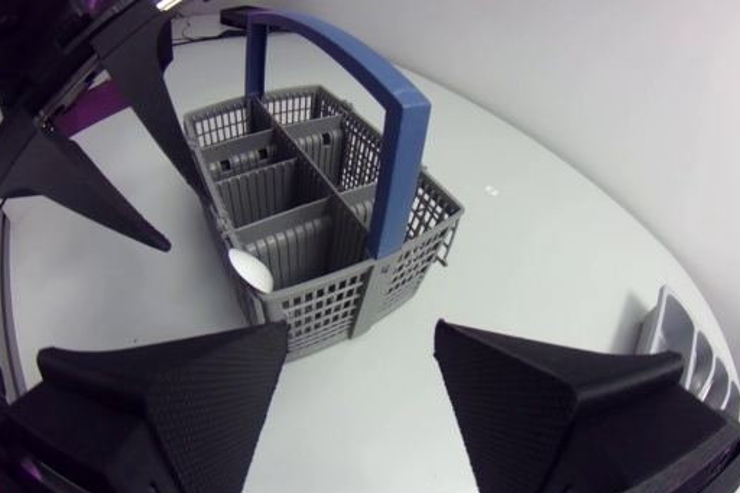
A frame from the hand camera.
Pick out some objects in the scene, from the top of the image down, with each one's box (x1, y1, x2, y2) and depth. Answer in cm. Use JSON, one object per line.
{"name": "gray plastic cutlery basket", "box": [185, 87, 462, 359], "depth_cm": 25.1}
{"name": "white spoon", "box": [228, 249, 275, 293], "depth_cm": 15.1}

